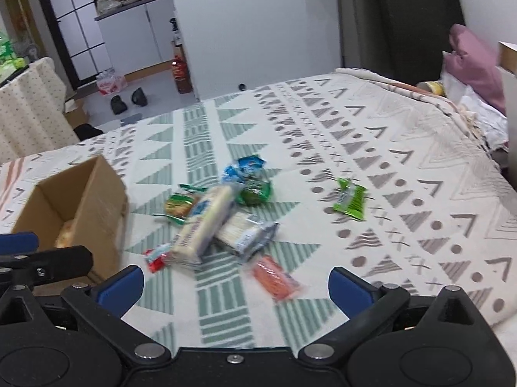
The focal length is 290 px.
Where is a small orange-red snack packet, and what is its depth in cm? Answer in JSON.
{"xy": [268, 272], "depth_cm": 30.3}
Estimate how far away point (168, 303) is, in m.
0.320
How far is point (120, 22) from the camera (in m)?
2.224
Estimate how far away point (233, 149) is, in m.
0.538
